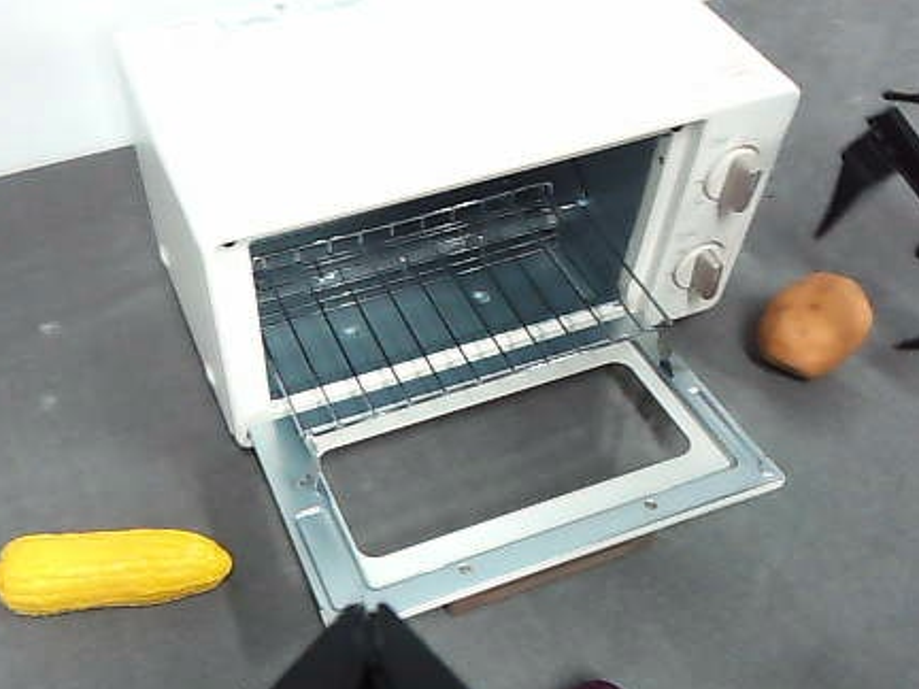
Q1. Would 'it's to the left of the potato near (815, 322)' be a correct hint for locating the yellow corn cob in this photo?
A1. yes

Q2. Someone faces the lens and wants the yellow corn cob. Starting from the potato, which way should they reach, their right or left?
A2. right

